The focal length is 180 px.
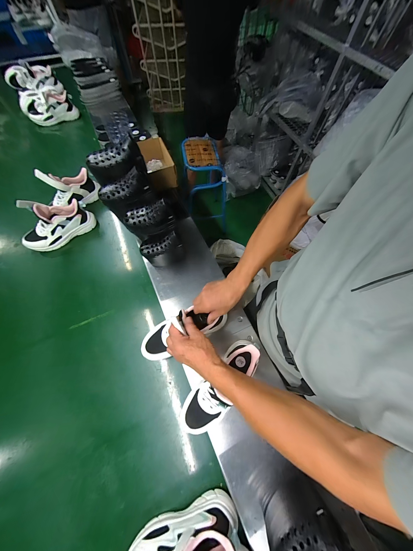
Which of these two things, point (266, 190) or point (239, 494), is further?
point (266, 190)

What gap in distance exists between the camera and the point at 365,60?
0.711 m

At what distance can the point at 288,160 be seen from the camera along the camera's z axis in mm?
1462

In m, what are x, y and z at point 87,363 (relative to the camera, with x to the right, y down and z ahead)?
(-0.347, 0.257, 0.532)

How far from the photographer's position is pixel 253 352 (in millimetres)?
438

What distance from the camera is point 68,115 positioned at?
1011mm

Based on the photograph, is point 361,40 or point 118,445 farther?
point 361,40

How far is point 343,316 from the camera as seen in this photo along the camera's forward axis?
212 mm

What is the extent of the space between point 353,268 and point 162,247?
1.459 ft

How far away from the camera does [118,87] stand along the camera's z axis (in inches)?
42.09

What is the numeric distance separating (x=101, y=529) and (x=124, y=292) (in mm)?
550

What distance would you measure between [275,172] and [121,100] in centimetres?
113.3

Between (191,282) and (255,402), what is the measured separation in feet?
1.350

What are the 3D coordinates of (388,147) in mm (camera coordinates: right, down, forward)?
(170, -120, 171)

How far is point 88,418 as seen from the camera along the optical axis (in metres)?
0.474

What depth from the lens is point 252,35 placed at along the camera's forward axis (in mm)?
1270

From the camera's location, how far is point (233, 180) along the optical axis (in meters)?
1.483

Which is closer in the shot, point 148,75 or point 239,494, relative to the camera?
point 239,494

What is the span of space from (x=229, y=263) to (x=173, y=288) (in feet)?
2.678

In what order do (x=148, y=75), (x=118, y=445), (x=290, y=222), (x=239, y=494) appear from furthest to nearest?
(x=148, y=75)
(x=118, y=445)
(x=239, y=494)
(x=290, y=222)

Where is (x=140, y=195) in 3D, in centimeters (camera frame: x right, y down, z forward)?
(-18.7, -22.8, 51.9)

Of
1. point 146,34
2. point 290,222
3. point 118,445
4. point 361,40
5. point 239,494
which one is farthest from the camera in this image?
point 146,34

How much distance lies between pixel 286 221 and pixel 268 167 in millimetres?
1385
